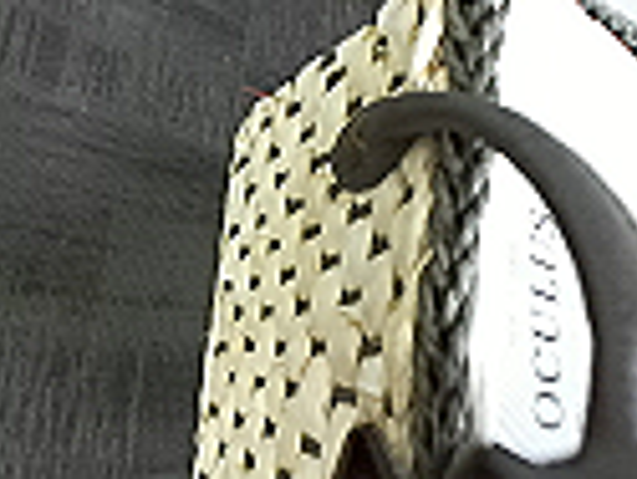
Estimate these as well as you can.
Any idea how far pixel <68, 242> is from the floor located at <58, 257>? 2.2cm
Any idea how far pixel <196, 384> is from pixel <28, 333>? 21.4cm
Any idea how far pixel <99, 231> is from pixel <257, 68>? 37.5cm
